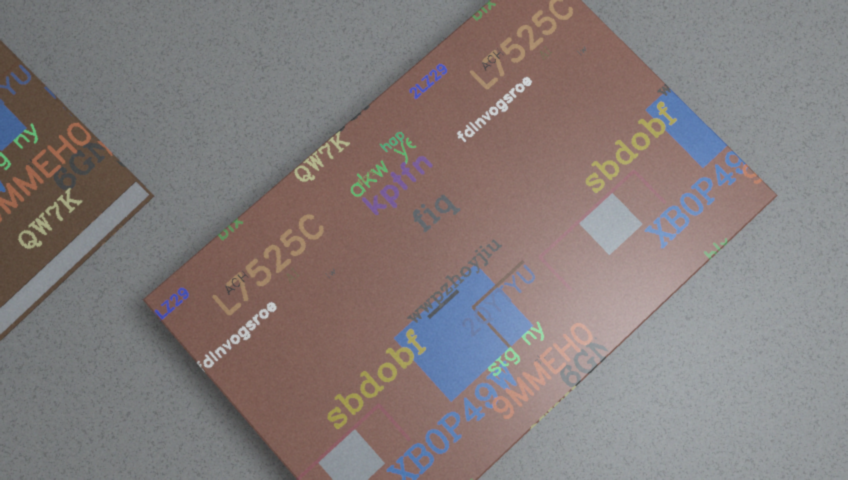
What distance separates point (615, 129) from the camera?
0.408 m

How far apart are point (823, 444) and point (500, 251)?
0.167 m

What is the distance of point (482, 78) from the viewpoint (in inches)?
16.25

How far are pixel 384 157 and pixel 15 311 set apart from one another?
0.582 ft

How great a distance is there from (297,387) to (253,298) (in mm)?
42

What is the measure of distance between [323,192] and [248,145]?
0.179 feet

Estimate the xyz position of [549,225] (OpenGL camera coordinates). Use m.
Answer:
(0.054, 0.006, -0.400)

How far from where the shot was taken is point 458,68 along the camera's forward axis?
16.28 inches

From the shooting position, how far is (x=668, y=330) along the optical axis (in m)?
0.418

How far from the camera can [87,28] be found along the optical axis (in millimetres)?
444

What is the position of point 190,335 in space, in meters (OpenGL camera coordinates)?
(-0.099, -0.040, -0.392)

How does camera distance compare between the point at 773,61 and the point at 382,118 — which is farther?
the point at 773,61

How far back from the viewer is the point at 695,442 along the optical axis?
409 millimetres

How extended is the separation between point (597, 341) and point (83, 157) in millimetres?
235

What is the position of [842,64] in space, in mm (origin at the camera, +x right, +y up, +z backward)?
(199, 84, -441)

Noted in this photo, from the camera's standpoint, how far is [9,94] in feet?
1.339

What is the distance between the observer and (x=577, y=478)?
0.406 metres

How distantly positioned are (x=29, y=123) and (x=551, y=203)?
23.1 cm

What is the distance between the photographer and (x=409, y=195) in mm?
403
